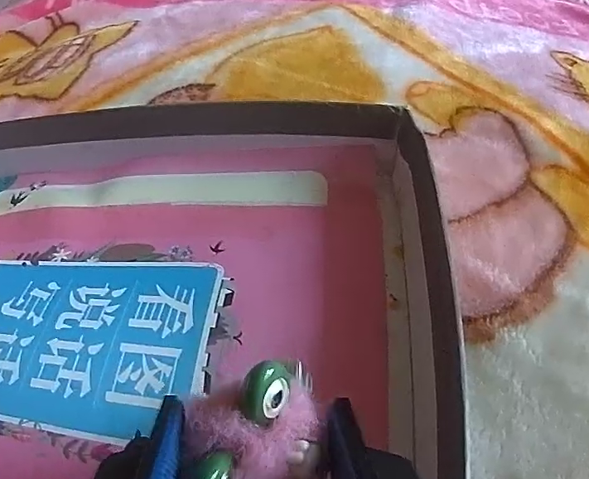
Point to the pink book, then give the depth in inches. [86, 341], 7.2 in
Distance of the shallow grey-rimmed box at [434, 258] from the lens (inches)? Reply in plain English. Somewhere near 6.9 in.
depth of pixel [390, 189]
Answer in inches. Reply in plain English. Around 9.6 in.
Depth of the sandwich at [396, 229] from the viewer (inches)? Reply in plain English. This photo doesn't show any sandwich.
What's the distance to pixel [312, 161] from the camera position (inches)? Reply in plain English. I'd say 10.0 in.
